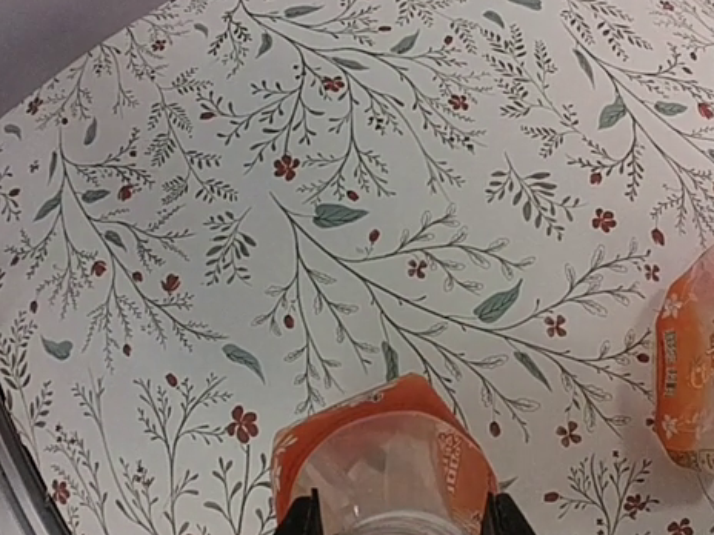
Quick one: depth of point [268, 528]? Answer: 25.3cm
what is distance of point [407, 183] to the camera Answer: 32.3cm
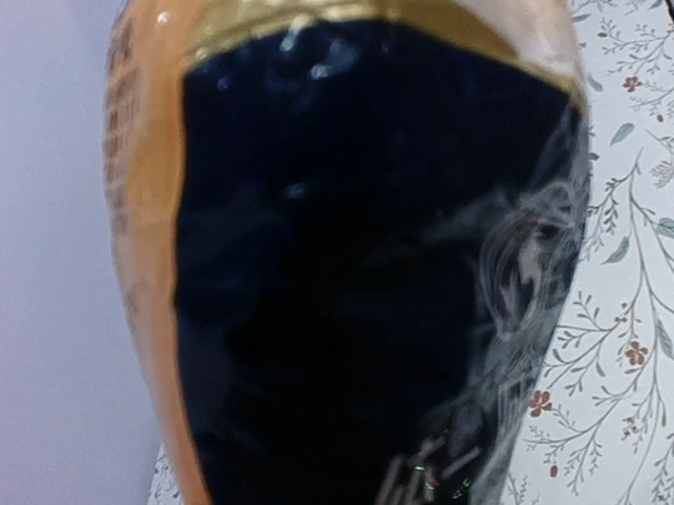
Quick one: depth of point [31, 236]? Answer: 52.8cm
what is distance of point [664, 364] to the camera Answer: 21.2cm
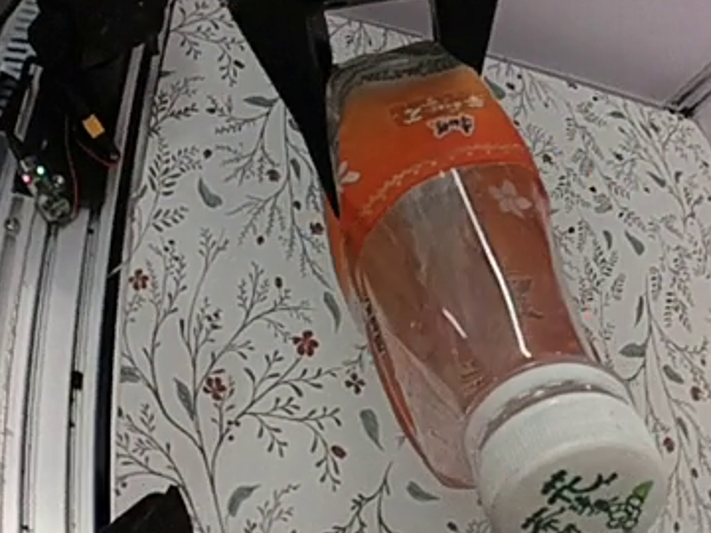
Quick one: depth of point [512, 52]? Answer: 78.9cm
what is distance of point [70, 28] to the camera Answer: 38.2cm
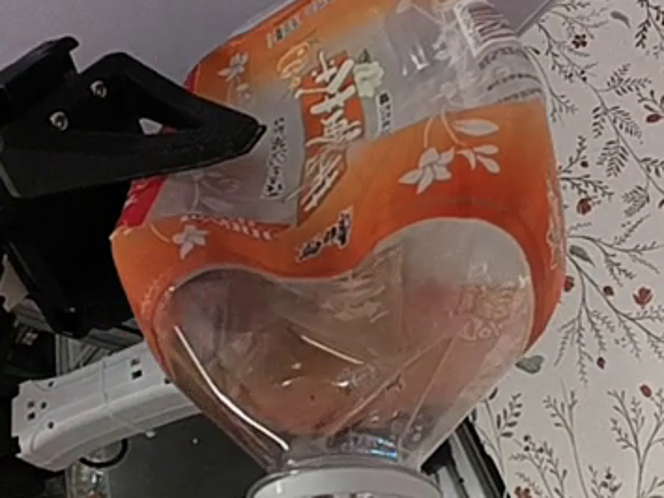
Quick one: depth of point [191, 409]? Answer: 42.7cm
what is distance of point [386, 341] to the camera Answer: 11.0cm
